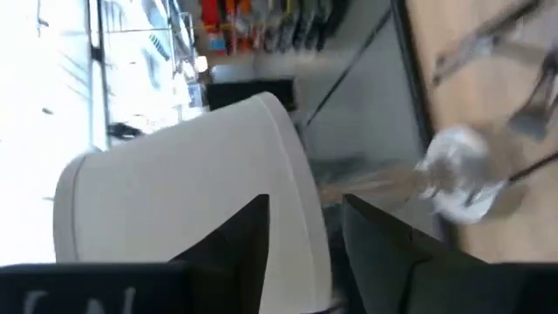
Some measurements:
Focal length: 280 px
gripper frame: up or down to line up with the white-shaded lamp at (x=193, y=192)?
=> down
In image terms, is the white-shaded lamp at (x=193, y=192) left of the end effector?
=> Yes.
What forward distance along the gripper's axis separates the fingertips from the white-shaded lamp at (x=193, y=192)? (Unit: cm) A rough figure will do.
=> 12
